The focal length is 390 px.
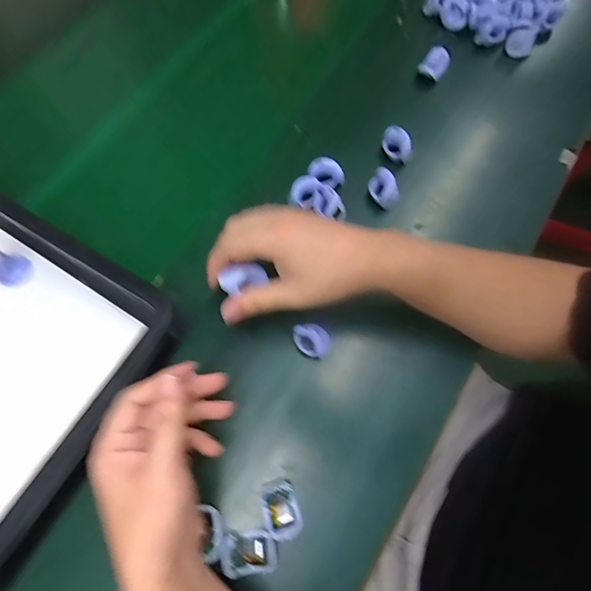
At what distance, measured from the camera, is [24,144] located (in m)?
1.010

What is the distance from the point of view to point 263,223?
33.5 centimetres

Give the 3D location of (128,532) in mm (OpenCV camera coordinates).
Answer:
(-113, 161, 262)

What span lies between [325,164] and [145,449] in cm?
34.2

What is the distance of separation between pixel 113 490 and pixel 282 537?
14.9 cm

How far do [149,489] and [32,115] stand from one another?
1.101m

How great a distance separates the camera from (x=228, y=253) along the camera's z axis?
33.0 cm

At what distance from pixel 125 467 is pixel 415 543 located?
13.57 inches

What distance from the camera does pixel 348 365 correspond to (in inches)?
20.43

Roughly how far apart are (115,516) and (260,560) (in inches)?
5.33

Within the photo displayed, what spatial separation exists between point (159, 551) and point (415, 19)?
71.3 cm

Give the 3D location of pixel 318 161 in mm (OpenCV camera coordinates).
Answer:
(26, -155, 446)

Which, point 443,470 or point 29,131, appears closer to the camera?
point 443,470

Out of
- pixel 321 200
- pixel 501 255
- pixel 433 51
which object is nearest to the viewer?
pixel 501 255

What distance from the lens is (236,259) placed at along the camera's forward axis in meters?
0.330

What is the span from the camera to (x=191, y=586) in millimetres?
268

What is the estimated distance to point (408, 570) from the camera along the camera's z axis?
1.420ft

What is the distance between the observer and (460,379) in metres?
0.482

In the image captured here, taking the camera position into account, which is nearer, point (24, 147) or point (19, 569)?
point (19, 569)

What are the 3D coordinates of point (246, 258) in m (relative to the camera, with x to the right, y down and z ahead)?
(-0.042, -0.031, 0.328)

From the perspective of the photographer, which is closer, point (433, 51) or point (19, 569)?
point (19, 569)

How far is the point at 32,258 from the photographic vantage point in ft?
1.429

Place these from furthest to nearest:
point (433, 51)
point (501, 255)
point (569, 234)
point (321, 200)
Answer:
point (569, 234)
point (433, 51)
point (321, 200)
point (501, 255)
